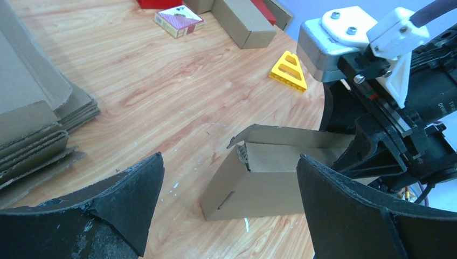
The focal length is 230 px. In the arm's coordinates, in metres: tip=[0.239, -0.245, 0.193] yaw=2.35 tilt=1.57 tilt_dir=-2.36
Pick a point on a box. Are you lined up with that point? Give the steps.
Box: pixel (253, 190)
Where the gripper would land if it went straight down: (180, 234)
Error right in the image: about 0.054 m
Error up in the image: about 0.024 m
Image right, in the arm's axes = (cos(yaw), sin(yaw)) = (cos(2.35), sin(2.35)) = (-0.703, 0.711)
Image up, in the arm's axes = (-sin(yaw), cos(yaw)) = (-0.711, -0.703)
Move = error right * image right + error up * image up = 0.054 * (-0.703, 0.711) + 0.024 * (-0.711, -0.703) = (-0.055, 0.022) m
Goal = tip + move = (0.239, -0.245) + (-0.055, 0.022) = (0.184, -0.223) m
Distance to move = sqrt((-0.055)^2 + 0.022^2) = 0.059 m
Lined up (within 0.02 m)? 0.059 >= 0.02, so no
